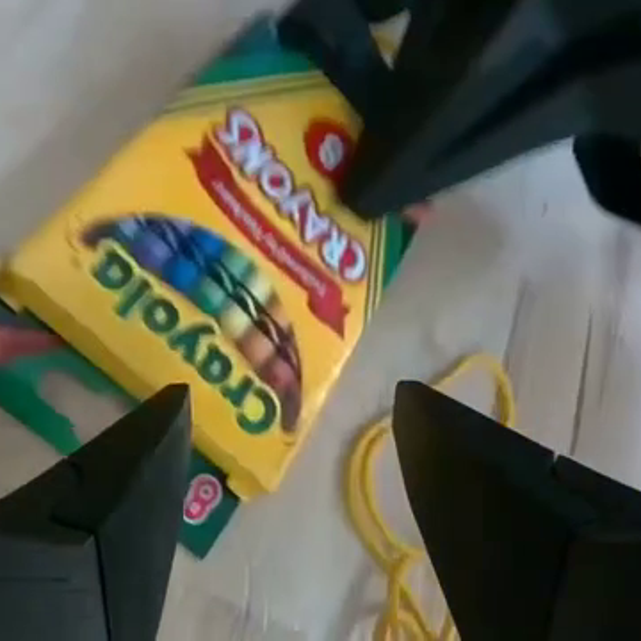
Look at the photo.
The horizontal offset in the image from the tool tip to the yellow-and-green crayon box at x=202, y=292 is 2 cm left.
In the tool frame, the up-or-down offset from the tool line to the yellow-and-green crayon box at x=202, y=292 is 2 cm up.
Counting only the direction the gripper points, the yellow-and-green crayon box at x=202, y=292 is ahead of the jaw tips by 2 cm.
